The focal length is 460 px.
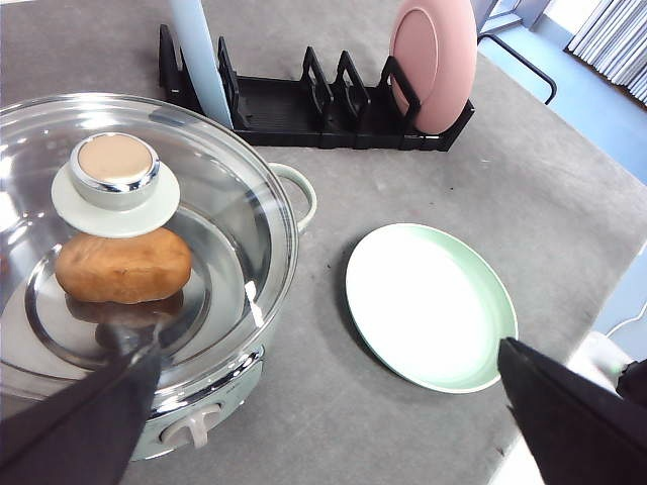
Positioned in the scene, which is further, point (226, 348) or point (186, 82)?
point (186, 82)

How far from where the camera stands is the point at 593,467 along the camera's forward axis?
76 millimetres

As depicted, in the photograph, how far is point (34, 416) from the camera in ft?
0.25

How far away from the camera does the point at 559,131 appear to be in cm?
85.2

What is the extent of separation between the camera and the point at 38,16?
60.2cm

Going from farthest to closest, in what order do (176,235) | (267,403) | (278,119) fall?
(278,119) > (267,403) > (176,235)

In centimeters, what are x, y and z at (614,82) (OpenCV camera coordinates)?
(198.7, -114.4, 330.3)

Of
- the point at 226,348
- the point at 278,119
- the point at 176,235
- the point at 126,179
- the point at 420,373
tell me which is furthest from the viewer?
the point at 278,119

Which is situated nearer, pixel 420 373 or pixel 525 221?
pixel 420 373

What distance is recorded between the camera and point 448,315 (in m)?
0.52

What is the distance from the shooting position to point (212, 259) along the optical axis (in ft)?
1.40

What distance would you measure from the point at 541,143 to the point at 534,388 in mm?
803

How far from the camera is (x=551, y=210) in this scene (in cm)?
69.8

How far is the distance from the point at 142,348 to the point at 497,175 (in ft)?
2.25

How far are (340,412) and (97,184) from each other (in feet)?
0.92

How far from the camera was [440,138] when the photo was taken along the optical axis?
26.55 inches

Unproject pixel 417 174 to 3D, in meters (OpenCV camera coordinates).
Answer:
(0.114, -0.096, 0.651)

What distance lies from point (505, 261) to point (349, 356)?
0.893 feet

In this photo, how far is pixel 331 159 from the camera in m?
0.61

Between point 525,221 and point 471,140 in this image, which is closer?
point 525,221

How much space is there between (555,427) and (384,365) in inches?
14.97

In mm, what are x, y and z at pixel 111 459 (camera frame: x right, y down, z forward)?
(-42, 40, 86)

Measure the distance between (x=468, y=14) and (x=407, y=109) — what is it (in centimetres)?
14.5
